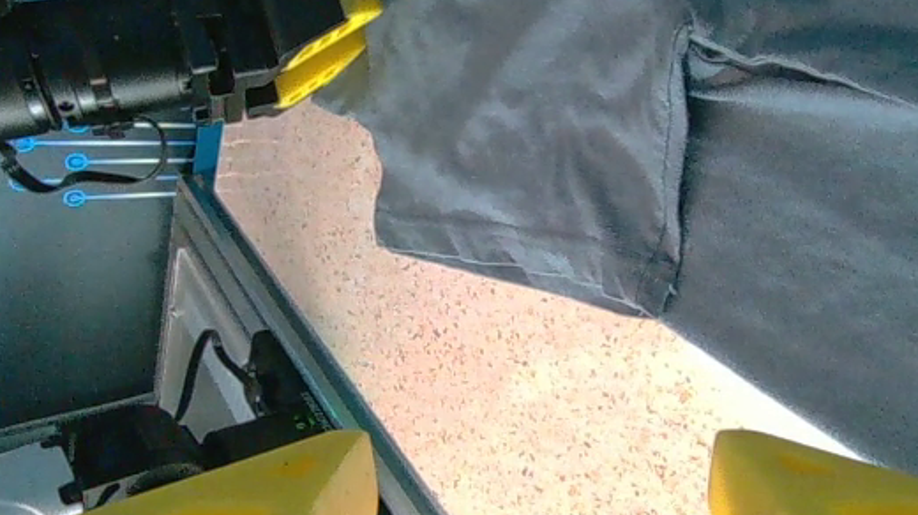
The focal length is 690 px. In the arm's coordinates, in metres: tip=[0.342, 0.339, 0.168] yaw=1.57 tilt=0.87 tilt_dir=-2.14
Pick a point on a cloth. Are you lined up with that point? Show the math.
Cloth: pixel (726, 67)
Going straight down, the gripper lands at: (907, 306)
Gap right in the picture ≈ -0.055 m
Gap up in the picture ≈ 0.074 m
Picture right, in the arm's axes = (cos(yaw), sin(yaw)) = (cos(1.57), sin(1.57)) = (0.001, 1.000)
Picture up, in the arm's axes = (-sin(yaw), cos(yaw)) = (-1.000, 0.001)
Move = gap right * picture right + gap up * picture up = -0.055 * (0.001, 1.000) + 0.074 * (-1.000, 0.001) = (-0.074, -0.055) m
Goal = tip + move = (0.342, 0.339) + (-0.074, -0.055) = (0.268, 0.284) m
Distance to move = sqrt((-0.074)^2 + (-0.055)^2) = 0.092 m
Lined up (within 0.02 m)? 0.092 >= 0.02, so no
